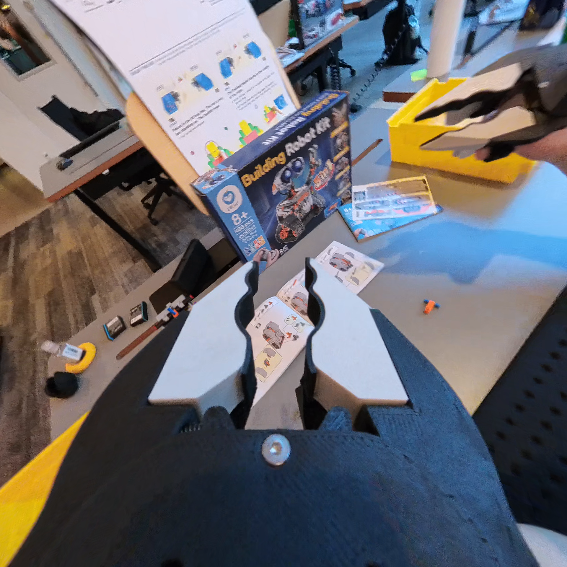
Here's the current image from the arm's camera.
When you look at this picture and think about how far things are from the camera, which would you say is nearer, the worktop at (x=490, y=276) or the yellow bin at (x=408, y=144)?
The worktop.
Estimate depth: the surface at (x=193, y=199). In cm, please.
About 44.7 centimetres.
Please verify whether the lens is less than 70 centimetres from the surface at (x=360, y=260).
Yes.
